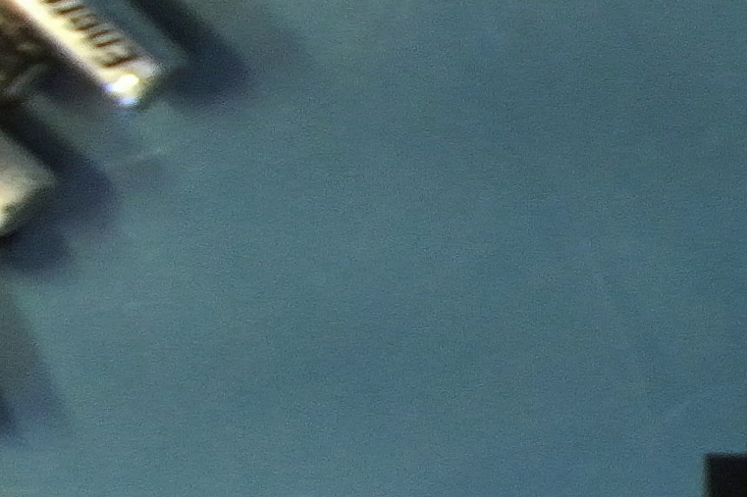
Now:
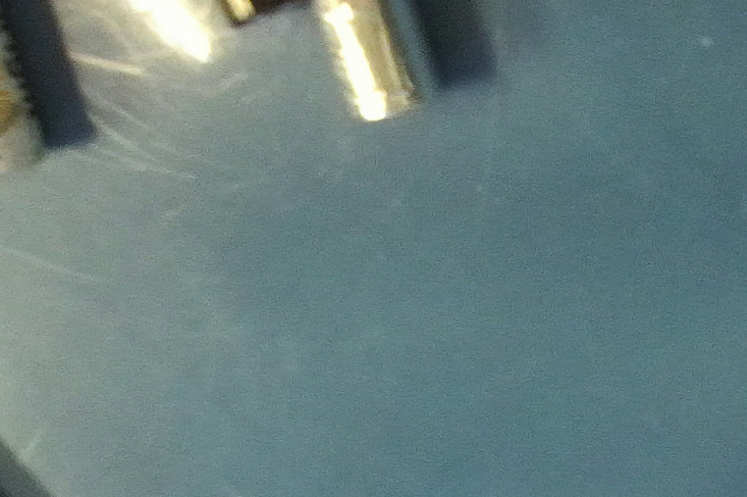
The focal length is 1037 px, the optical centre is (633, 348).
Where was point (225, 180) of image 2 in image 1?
[373, 183]
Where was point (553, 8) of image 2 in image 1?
[746, 129]
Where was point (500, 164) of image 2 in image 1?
[646, 245]
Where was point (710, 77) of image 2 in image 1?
out of view
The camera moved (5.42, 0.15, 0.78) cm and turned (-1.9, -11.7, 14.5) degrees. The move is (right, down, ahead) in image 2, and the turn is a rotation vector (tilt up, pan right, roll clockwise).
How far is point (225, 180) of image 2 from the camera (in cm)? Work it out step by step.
In image 1: (373, 183)
Lens distortion: small
With the camera's turn undone = (373, 183) rotated by (1.9, 11.7, -14.5) degrees = (551, 196)
Disparity in x = 551 - 225 = 326 px
Pixels from centre = 551 - 633 = -82 px
Depth = (focal length × move right - pixels from centre × move ahead) / disparity = (1037 × 5.42 - (-82) × 0.78) / 326 = (5620.54 - (-63.96)) / 326 = 5684.5 / 326 = 17.4 cm
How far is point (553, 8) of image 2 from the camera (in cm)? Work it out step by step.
In image 1: (746, 129)
Lens distortion: small
With the camera's turn undone = (746, 129) rotated by (1.9, 11.7, -14.5) degrees = (901, 34)
Disparity in x = 901 - 553 = 348 px
Pixels from centre = 901 - 633 = 268 px
Depth = (focal length × move right - pixels from centre × move ahead) / disparity = (1037 × 5.42 - 268 × 0.78) / 348 = (5620.54 - 209.04) / 348 = 5411.5 / 348 = 15.6 cm
